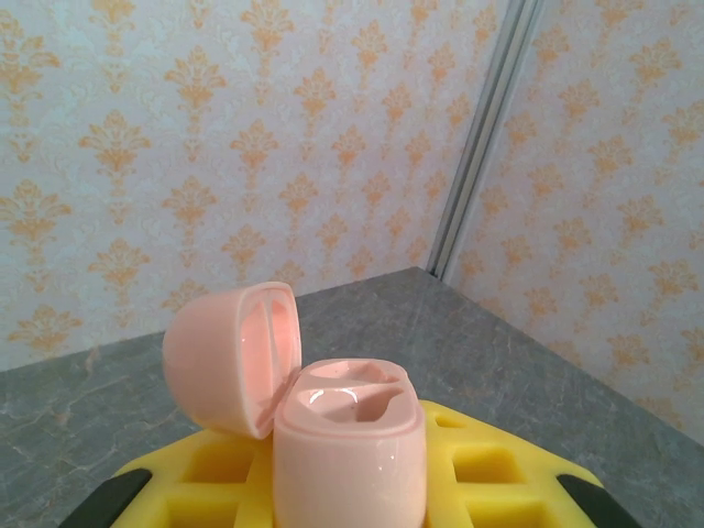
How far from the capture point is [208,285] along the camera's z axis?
0.529m

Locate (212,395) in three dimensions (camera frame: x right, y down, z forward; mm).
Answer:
(-19, 19, 63)

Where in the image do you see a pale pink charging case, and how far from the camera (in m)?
[347, 441], 0.055 m

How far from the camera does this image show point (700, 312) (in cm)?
55.7

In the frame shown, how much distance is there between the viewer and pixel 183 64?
0.396m

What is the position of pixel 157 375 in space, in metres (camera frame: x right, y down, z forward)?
(-0.197, 0.115, 0.449)

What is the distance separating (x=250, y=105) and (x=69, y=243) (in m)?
0.224

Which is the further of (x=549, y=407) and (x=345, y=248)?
(x=345, y=248)

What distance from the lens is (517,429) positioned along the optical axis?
0.485 m

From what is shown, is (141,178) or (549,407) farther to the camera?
(549,407)

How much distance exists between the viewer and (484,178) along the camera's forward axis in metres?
0.752

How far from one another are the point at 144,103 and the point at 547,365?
0.593 m

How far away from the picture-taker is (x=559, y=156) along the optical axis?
0.656m

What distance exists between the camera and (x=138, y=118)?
1.289 ft

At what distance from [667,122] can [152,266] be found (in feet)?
2.153

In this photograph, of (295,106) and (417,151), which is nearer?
(295,106)

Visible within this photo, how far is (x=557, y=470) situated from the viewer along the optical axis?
64 millimetres
